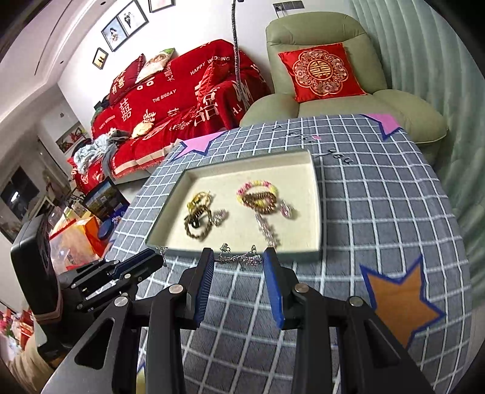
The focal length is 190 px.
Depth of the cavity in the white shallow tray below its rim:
1.1 inches
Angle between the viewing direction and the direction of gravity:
48 degrees
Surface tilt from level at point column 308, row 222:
0 degrees
